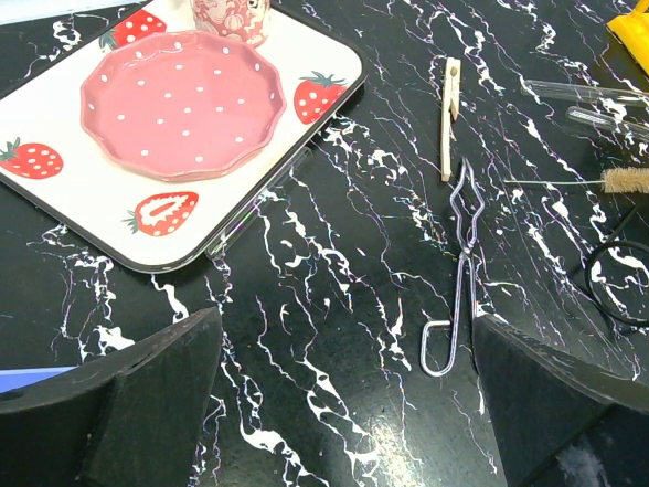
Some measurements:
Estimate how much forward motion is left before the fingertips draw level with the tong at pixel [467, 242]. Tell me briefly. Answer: Close to 208 mm.
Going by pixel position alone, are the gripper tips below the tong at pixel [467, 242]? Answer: Yes.
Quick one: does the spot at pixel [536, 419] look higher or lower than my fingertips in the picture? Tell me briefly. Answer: In the picture, the spot at pixel [536, 419] appears lower than the fingertips.
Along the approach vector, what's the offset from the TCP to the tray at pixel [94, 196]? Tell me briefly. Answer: Still 218 mm.
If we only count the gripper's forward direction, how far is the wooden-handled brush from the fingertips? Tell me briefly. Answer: 290 mm along the approach axis.
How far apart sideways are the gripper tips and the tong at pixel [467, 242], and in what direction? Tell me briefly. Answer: 109 mm to the right, approximately.
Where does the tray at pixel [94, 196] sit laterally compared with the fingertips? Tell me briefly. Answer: It comes to 236 mm to the left.
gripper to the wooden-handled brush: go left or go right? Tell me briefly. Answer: Right, no doubt.
